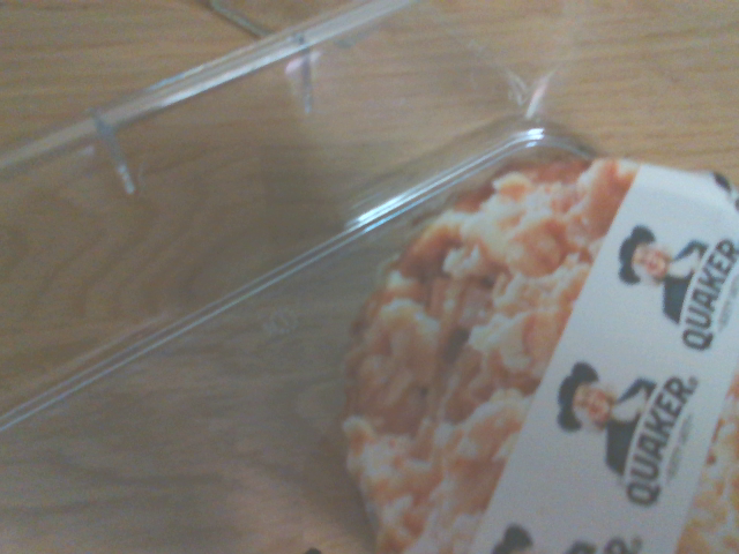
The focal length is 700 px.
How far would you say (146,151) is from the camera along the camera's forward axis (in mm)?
203

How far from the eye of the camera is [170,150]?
0.205 meters

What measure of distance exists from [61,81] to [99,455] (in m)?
0.109

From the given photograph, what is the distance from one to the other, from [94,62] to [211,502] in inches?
5.22

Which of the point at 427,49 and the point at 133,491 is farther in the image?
the point at 427,49

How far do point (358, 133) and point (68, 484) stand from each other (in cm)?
12.7

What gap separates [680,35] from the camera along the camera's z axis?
0.841 feet

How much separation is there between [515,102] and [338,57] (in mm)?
60

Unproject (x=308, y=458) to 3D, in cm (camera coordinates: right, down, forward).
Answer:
(-1.5, 4.6, 18.0)

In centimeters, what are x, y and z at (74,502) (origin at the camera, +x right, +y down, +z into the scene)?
(-7.0, 5.3, 16.8)

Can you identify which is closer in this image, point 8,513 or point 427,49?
point 8,513

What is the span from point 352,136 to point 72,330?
9.8cm

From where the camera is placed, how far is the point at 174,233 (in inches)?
7.72

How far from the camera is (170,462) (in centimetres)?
17.5

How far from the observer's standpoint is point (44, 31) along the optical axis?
212 millimetres

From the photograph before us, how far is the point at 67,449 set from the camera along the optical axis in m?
0.172

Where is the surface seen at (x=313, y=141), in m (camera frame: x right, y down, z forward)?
(-0.017, -0.042, 0.214)

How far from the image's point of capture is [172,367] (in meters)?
0.183

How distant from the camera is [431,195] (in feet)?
0.704

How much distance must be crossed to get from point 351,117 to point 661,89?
11.1cm
